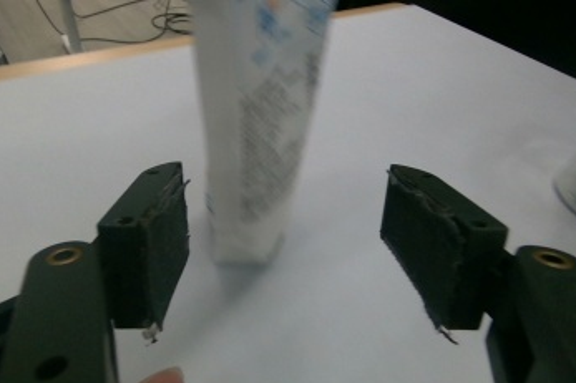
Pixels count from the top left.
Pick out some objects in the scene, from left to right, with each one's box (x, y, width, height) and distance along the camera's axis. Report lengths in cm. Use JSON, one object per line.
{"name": "black cable", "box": [37, 0, 154, 45], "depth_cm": 198.0}
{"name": "white carton", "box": [191, 0, 144, 264], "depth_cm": 14.8}

